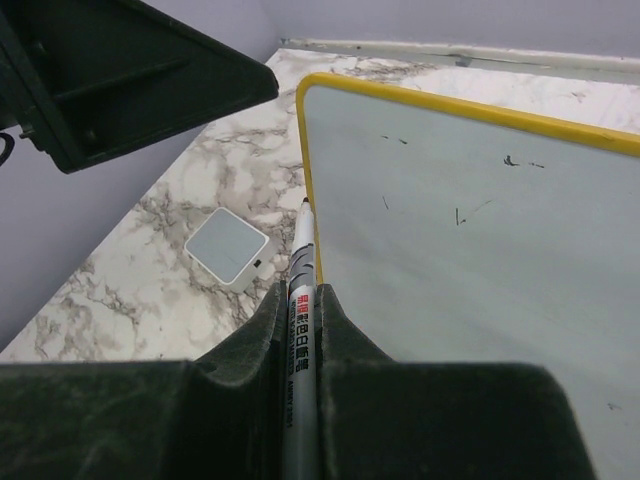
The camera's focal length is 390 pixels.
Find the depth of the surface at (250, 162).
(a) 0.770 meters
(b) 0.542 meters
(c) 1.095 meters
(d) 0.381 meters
b
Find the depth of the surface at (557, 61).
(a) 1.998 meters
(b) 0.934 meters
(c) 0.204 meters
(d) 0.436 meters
d
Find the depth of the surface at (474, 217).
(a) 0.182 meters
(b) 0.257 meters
a
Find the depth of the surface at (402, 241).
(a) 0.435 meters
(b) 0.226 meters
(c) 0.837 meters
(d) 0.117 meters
b
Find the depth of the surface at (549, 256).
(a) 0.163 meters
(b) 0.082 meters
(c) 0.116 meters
a
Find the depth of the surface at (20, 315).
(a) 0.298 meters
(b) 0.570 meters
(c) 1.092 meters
b
